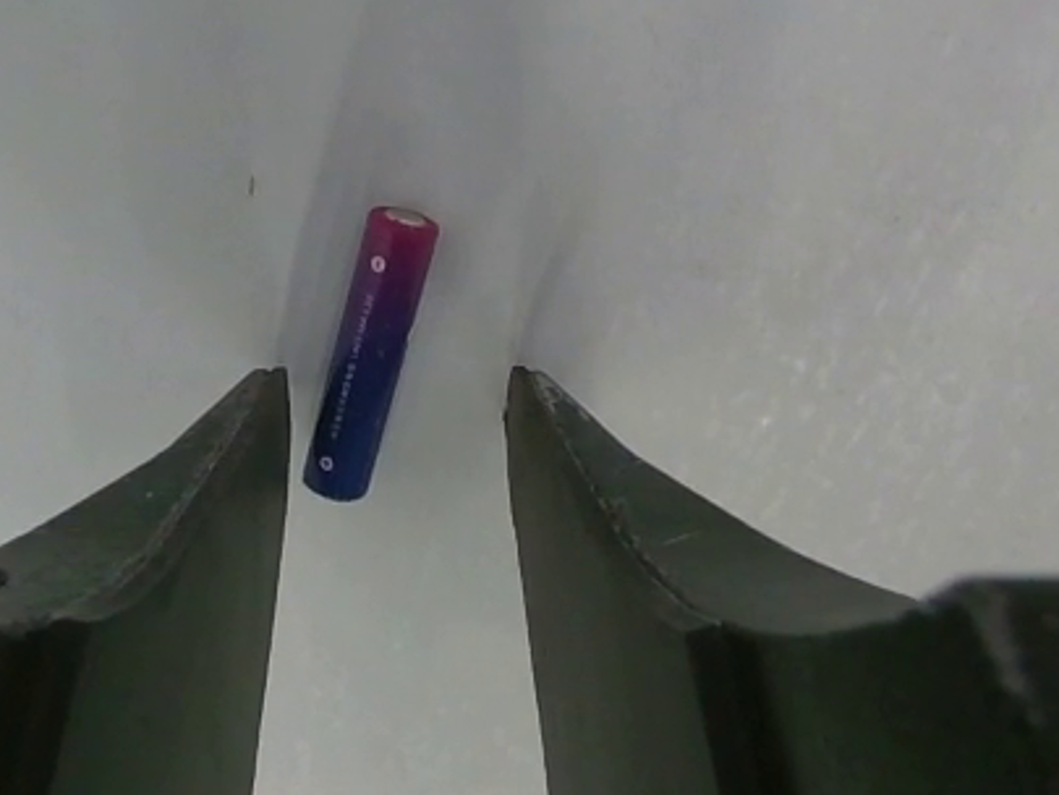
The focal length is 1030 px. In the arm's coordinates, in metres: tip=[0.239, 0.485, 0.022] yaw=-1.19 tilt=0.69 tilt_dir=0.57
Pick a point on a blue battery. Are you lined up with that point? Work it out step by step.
Blue battery: pixel (401, 236)
Where the gripper would land if lowered vertically: (395, 396)
Gap right in the picture ≈ 0.002 m
Gap up in the picture ≈ 0.024 m
Picture right, in the arm's axes = (cos(yaw), sin(yaw)) = (cos(-1.19), sin(-1.19)) = (0.372, -0.928)
Picture up, in the arm's axes = (-sin(yaw), cos(yaw)) = (0.928, 0.372)
Move = gap right · picture right + gap up · picture up = 0.002 · (0.372, -0.928) + 0.024 · (0.928, 0.372) = (0.023, 0.007) m
New position = tip + move = (0.239, 0.485) + (0.023, 0.007) = (0.262, 0.492) m
Length of the move = √(0.023² + 0.007²) = 0.024 m
Lined up (within 0.02 m)? 0.024 ≥ 0.02, so no
